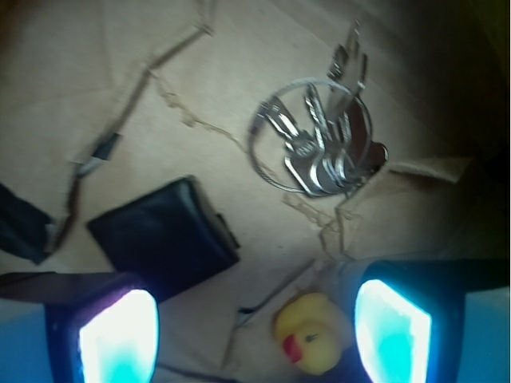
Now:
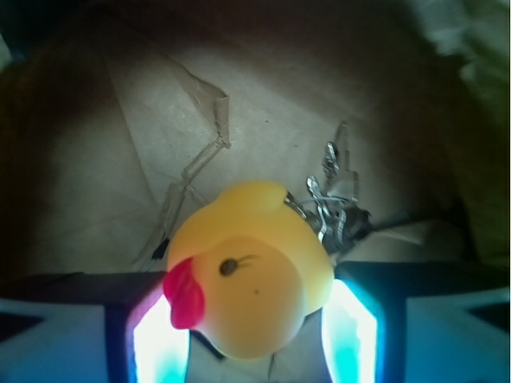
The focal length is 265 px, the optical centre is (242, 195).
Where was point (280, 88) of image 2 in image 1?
out of view
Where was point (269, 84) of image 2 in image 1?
out of view
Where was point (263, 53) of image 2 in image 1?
out of view
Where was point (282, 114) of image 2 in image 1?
[282, 6]
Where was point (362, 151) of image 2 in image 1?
[380, 64]
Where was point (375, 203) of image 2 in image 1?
[395, 139]
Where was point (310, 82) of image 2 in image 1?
out of view
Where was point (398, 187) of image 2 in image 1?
[425, 119]
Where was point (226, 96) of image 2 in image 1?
out of view
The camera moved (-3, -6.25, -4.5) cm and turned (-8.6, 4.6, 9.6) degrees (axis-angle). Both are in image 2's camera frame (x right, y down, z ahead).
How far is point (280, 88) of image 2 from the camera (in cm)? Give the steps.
Same point in image 1: out of view, so can't triangulate
Estimated depth ~ 14.8 cm
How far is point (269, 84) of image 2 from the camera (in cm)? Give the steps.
Same point in image 1: out of view, so can't triangulate
Estimated depth ~ 14.7 cm
